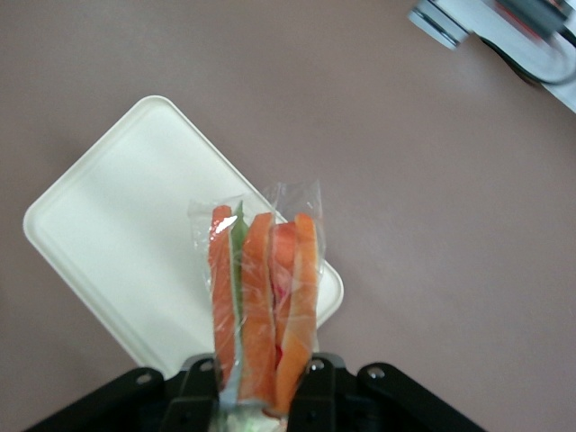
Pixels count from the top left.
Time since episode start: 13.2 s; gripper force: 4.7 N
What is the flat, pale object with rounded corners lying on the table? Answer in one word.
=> Tray
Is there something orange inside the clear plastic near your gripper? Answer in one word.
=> Yes
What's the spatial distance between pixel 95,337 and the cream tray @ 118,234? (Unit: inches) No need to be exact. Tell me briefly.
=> Going straight from pixel 95,337 to the cream tray @ 118,234 covers 6 inches.
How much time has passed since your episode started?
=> 13.2 s have passed since the episode started.
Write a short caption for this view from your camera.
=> A clear bag of orange and green strips is at the robot's gripper, above a brownish surface.
